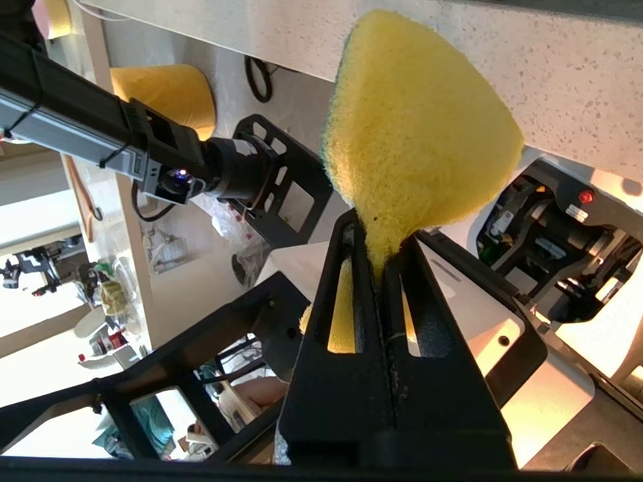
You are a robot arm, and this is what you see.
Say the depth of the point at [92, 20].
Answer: roughly 107.3 cm
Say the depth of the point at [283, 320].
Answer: roughly 31.5 cm
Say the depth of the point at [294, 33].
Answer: roughly 53.5 cm
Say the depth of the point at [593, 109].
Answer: roughly 32.1 cm
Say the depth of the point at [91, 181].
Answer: roughly 150.2 cm
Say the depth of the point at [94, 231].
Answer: roughly 169.1 cm
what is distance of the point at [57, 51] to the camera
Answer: roughly 124.8 cm
